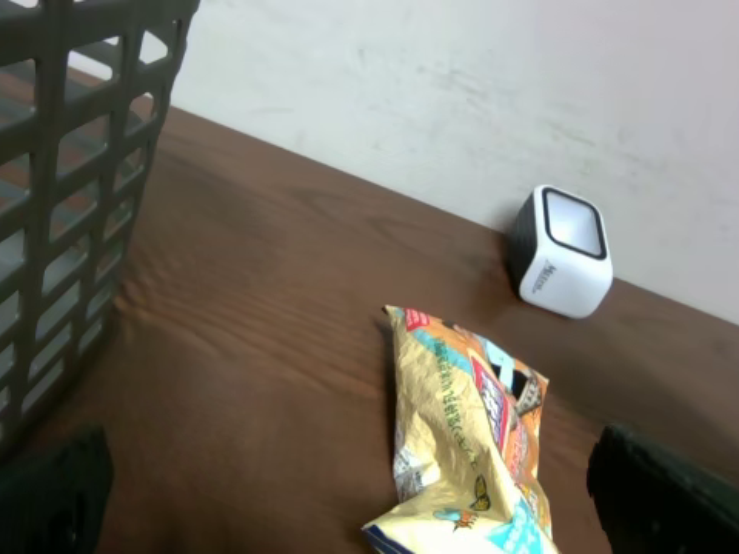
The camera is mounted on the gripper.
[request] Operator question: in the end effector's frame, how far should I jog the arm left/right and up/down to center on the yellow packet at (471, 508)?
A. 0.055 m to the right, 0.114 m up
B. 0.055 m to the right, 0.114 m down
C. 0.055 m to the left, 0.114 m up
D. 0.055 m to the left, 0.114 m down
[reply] B
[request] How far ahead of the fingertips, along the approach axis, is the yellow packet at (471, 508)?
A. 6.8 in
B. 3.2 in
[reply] B
